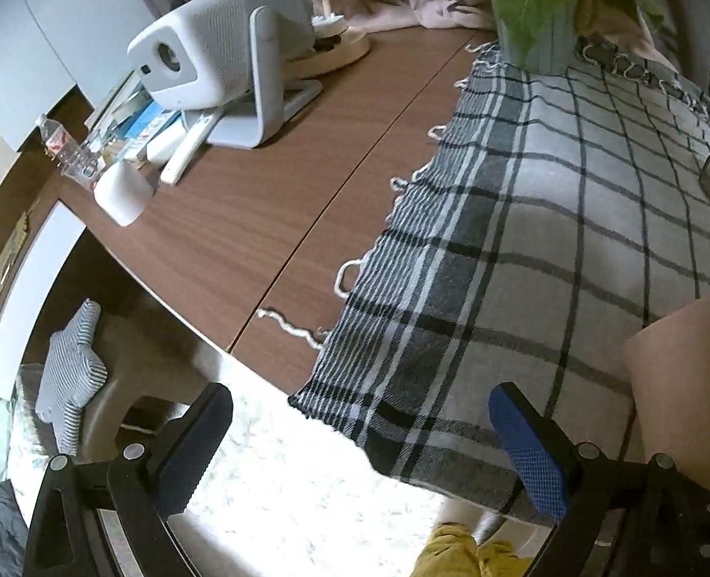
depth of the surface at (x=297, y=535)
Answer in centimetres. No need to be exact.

76 cm

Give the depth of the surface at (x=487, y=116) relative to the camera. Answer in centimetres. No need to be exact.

25 cm

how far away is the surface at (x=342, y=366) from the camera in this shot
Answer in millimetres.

177 mm

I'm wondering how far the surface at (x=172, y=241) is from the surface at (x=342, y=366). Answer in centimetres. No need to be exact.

22 cm

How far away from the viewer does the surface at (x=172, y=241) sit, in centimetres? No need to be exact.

27 cm

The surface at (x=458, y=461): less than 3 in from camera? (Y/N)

N

